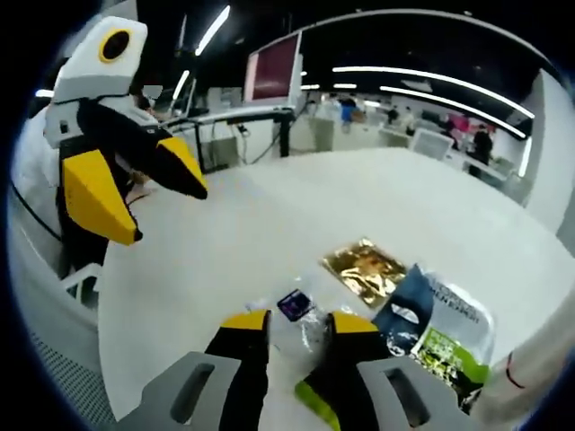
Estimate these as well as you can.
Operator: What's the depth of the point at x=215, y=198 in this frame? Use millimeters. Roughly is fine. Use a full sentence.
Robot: The camera is separated from the point at x=215, y=198 by 267 mm.
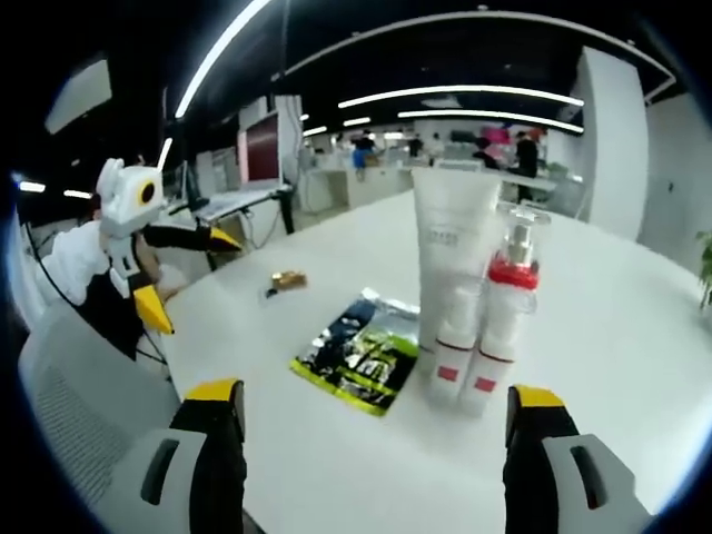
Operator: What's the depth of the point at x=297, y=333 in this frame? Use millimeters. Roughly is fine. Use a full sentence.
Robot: The camera is separated from the point at x=297, y=333 by 285 mm.
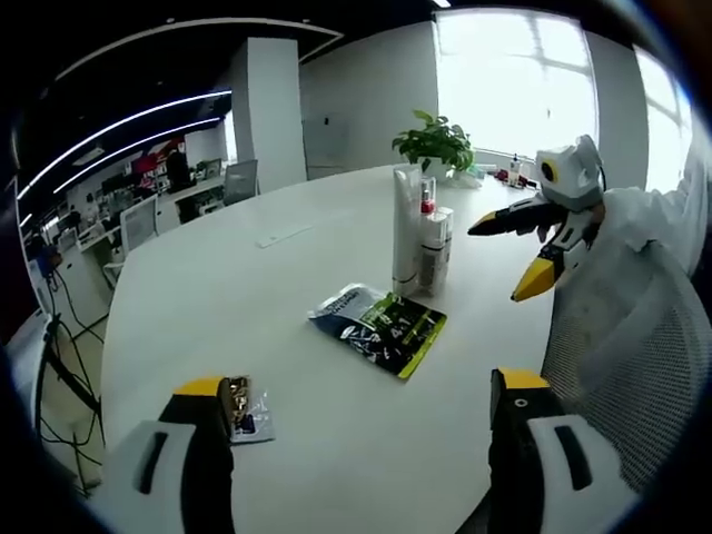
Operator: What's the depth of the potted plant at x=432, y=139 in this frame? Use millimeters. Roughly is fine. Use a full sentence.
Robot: The camera is separated from the potted plant at x=432, y=139 by 906 mm.
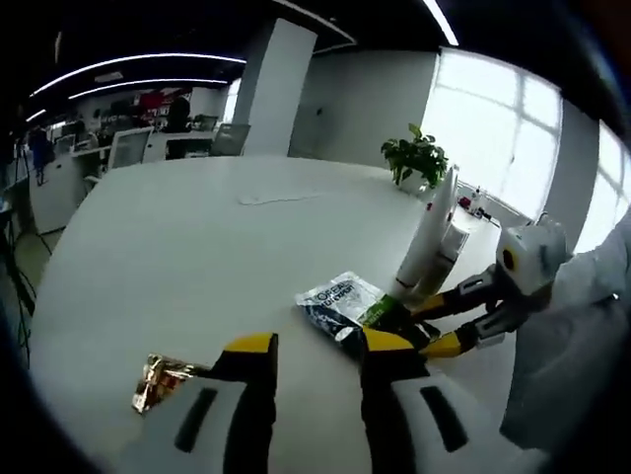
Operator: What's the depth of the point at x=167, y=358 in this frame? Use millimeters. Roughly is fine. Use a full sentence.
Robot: The camera is separated from the point at x=167, y=358 by 120 mm.
